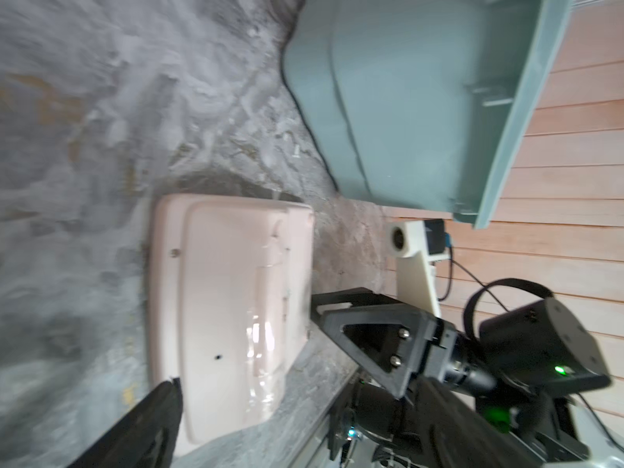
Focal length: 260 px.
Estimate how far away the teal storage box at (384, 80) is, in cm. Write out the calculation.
Physical size ~ 14.5 cm
Opposite edges: (283, 57), (530, 115)
Apparent size = sqrt((530 - 283)**2 + (115 - 57)**2) = 254 px
Depth = focal length * physical size / apparent size = 260 * 14.5 / 254 = 14.8 cm
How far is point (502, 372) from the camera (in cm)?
23.1
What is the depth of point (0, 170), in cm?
7.3
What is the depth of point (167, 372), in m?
0.113
